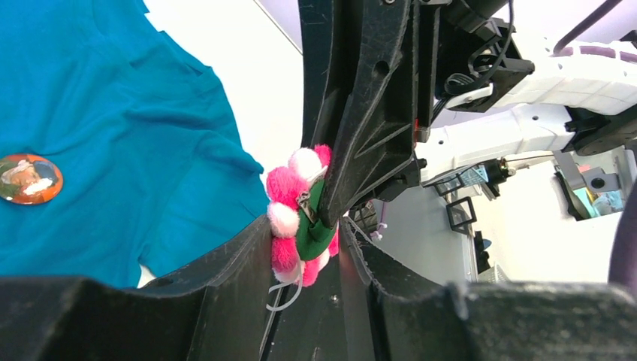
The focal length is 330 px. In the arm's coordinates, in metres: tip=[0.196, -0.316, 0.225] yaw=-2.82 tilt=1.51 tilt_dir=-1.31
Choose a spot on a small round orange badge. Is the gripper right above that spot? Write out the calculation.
Small round orange badge: at (31, 180)
Going straight down, the gripper lands at: (305, 221)
Offset right in the image ≈ -0.104 m
Offset up in the image ≈ 0.071 m
Image right, in the arm's axes = (cos(yaw), sin(yaw)) = (cos(-2.82), sin(-2.82)) = (-0.949, -0.316)
Image up, in the arm's axes = (-sin(yaw), cos(yaw)) = (0.316, -0.949)
Move = offset right × image right + offset up × image up = -0.104 × (-0.949, -0.316) + 0.071 × (0.316, -0.949) = (0.121, -0.035) m
New position = tip + move = (0.196, -0.316) + (0.121, -0.035) = (0.317, -0.351) m
Distance to move = √(0.121² + (-0.035)²) = 0.126 m
Lined up (within 0.02 m)? 0.126 ≥ 0.02, so no
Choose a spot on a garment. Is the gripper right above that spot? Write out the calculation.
Garment: at (116, 107)
Going straight down, the gripper lands at: (305, 221)
Offset right in the image ≈ -0.078 m
Offset up in the image ≈ 0.172 m
Image right, in the arm's axes = (cos(yaw), sin(yaw)) = (cos(-2.82), sin(-2.82)) = (-0.949, -0.316)
Image up, in the arm's axes = (-sin(yaw), cos(yaw)) = (0.316, -0.949)
Move = offset right × image right + offset up × image up = -0.078 × (-0.949, -0.316) + 0.172 × (0.316, -0.949) = (0.128, -0.139) m
New position = tip + move = (0.196, -0.316) + (0.128, -0.139) = (0.324, -0.455) m
Distance to move = √(0.128² + (-0.139)²) = 0.189 m
Lined up (within 0.02 m)? 0.189 ≥ 0.02, so no
